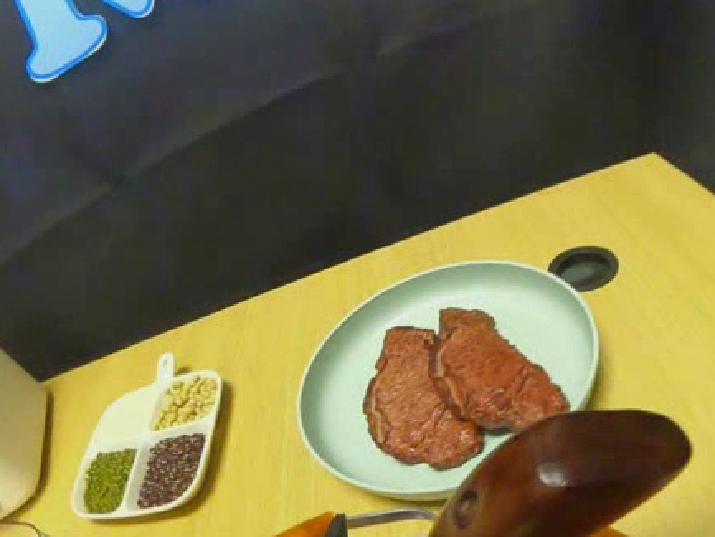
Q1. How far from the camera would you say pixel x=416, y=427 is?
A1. 29.8 cm.

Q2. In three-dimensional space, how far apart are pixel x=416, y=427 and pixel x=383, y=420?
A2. 2.5 cm.

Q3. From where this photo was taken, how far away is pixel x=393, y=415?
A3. 31.3 cm.

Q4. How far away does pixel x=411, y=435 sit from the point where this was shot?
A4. 29.6 cm.

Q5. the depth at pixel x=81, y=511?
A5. 36.2 cm.

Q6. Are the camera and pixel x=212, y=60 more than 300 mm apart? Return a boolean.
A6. True

